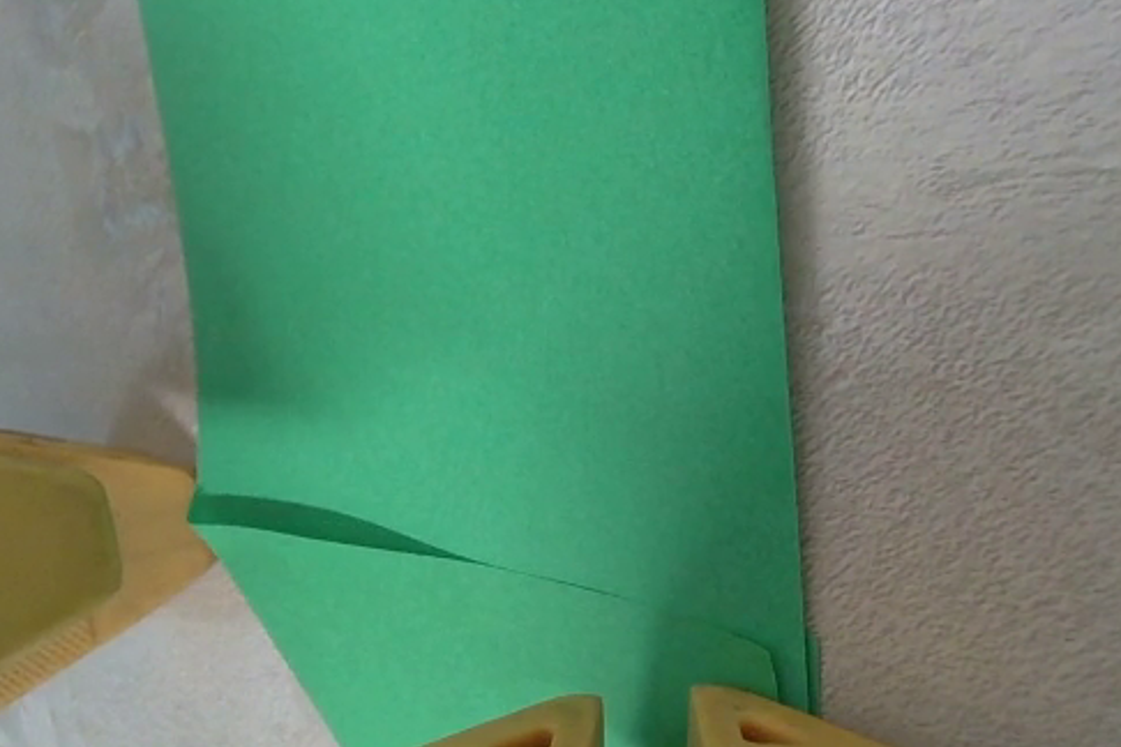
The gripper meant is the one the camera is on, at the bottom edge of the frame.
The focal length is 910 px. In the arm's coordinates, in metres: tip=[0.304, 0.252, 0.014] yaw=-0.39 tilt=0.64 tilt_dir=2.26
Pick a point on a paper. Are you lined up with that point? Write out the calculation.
Paper: pixel (411, 651)
Spot straight below the gripper: (664, 722)
Offset right in the image ≈ -0.039 m
Offset up in the image ≈ -0.002 m
Image right, in the arm's axes = (cos(yaw), sin(yaw)) = (cos(-0.39), sin(-0.39)) = (0.925, -0.380)
Image up, in the arm's axes = (-sin(yaw), cos(yaw)) = (0.380, 0.925)
Move = offset right × image right + offset up × image up = -0.039 × (0.925, -0.380) + (-0.002) × (0.380, 0.925) = (-0.037, 0.013) m
Target = tip + move = (0.304, 0.252) + (-0.037, 0.013) = (0.267, 0.265) m
Distance to move = √((-0.037)² + 0.013²) = 0.039 m
Lined up (within 0.02 m)? 0.039 ≥ 0.02, so no
